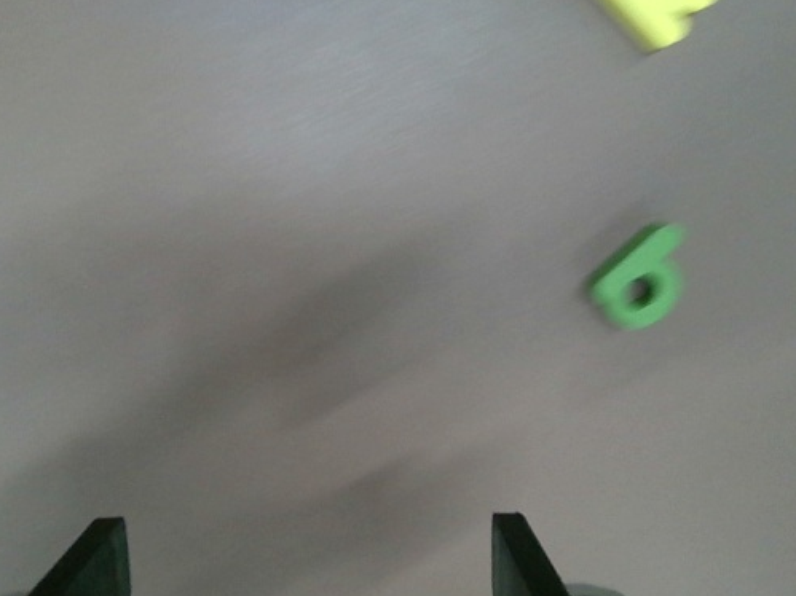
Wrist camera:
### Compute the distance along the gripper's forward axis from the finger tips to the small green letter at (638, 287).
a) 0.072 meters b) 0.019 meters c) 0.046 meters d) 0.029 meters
c) 0.046 meters

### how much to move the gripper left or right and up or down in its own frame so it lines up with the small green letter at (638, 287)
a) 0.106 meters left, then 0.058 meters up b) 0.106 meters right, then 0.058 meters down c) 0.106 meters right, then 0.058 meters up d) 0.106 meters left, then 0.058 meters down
c) 0.106 meters right, then 0.058 meters up

